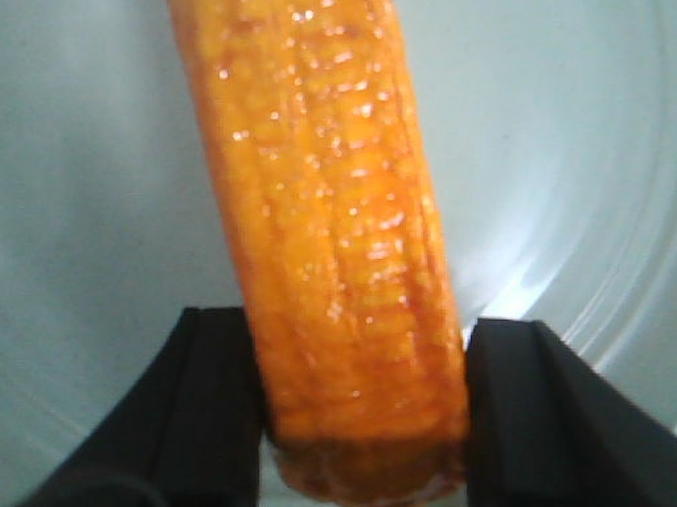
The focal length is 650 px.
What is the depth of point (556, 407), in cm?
9.1
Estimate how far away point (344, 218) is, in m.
0.10
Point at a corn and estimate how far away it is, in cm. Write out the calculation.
Position in the image: (288, 34)
Edges: (226, 234), (430, 184)
Span in pixels = sqrt((430 - 226)**2 + (234 - 184)**2) = 210 px
Real span ~ 3.2 cm
Depth = focal length * real span / span in pixels = 650 * 3.2 / 210 = 9.9 cm
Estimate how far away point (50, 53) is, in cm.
13.0
